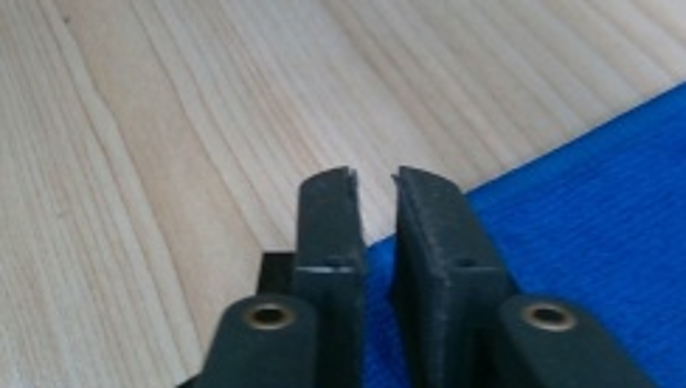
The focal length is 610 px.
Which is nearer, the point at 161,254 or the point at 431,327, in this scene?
the point at 431,327

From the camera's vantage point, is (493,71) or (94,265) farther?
(493,71)

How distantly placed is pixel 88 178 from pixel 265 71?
5.3 centimetres

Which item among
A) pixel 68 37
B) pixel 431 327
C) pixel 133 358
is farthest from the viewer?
pixel 68 37

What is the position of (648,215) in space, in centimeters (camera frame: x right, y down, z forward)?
(6.8, 0.5, 13.8)

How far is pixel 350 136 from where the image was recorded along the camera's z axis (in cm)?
15.3

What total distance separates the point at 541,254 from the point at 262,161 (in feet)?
0.224

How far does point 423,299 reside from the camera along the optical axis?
8.2 cm

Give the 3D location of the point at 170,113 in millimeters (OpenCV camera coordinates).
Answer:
(-45, -21, 158)

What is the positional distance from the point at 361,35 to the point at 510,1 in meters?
0.044

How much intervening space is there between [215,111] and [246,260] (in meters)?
0.043

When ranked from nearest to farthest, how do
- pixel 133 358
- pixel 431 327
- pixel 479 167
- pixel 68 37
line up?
1. pixel 431 327
2. pixel 133 358
3. pixel 479 167
4. pixel 68 37

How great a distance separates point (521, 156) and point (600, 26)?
5.0 cm

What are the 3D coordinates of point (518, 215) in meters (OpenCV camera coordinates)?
(0.040, 0.005, 0.140)

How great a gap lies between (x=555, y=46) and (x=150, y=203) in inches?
4.47

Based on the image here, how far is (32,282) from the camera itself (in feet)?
0.447

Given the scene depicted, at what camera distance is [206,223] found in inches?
5.62

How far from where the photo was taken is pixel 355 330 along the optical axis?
0.080 meters

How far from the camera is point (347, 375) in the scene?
0.081 m

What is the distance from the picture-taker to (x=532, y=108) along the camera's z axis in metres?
0.156

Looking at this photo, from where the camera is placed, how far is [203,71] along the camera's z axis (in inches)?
6.49

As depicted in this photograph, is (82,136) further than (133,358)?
Yes

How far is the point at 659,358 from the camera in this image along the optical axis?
113 mm
